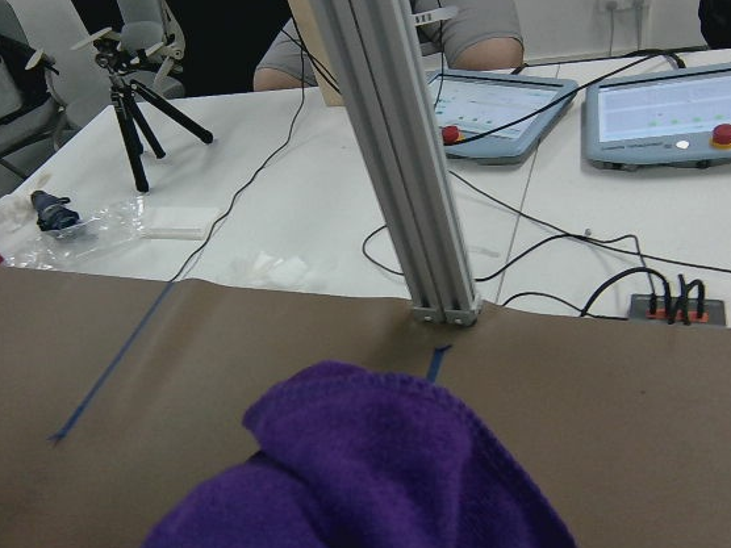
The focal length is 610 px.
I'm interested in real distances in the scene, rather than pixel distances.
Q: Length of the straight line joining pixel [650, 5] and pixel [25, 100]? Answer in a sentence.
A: The direct distance between pixel [650, 5] and pixel [25, 100] works out to 2.62 metres.
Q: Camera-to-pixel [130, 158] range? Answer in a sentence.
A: The camera sees pixel [130, 158] at a depth of 1.22 metres.
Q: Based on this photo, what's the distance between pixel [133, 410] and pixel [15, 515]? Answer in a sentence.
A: Taking depth into account, pixel [133, 410] and pixel [15, 515] are 0.15 metres apart.
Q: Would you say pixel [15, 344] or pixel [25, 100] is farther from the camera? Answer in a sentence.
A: Between pixel [25, 100] and pixel [15, 344], the one that lies farther from the camera is pixel [25, 100].
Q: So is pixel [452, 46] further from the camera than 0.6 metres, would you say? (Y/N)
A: Y.
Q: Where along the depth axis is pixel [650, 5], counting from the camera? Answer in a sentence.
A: Judging by eye, pixel [650, 5] is 2.11 metres from the camera.
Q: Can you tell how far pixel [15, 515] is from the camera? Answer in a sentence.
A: Pixel [15, 515] sits 0.62 metres from the camera.
